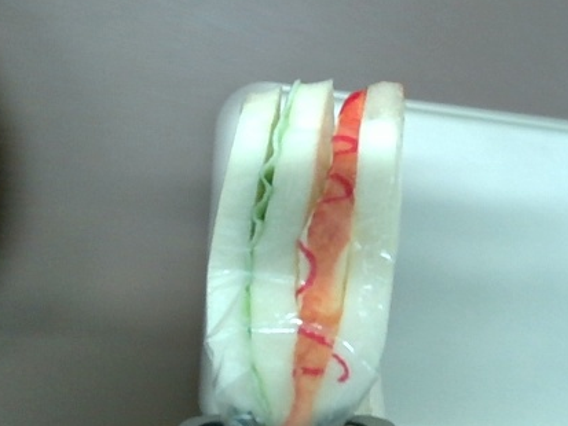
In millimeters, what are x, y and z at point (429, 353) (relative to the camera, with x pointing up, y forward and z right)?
(-108, 399, 112)

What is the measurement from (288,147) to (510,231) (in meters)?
0.29

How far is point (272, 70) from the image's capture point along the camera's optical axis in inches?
14.06

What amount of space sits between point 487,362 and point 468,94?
20.5cm

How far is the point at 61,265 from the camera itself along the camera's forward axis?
387 millimetres

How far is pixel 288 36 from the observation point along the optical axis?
35.2 centimetres

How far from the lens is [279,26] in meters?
0.35

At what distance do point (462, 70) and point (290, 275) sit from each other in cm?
28.1

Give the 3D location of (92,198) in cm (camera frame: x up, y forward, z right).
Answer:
(1.0, 37.6, -12.9)

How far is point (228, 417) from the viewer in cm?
11.9

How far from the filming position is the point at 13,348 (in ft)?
1.31

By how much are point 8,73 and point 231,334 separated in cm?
30.7

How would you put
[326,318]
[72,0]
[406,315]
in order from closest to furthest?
[326,318] → [72,0] → [406,315]

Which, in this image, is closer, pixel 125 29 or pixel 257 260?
pixel 257 260

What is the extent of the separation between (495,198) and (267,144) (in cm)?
28.1

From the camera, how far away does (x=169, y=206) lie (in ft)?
1.24

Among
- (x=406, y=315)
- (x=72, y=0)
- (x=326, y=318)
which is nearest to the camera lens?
(x=326, y=318)

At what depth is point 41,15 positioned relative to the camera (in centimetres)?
35.1

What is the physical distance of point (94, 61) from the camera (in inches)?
14.06

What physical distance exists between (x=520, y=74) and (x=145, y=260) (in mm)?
292

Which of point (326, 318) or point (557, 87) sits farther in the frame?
point (557, 87)

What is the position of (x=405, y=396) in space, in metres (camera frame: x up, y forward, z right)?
(-0.143, 0.406, 0.095)

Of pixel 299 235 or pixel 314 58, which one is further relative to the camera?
pixel 314 58
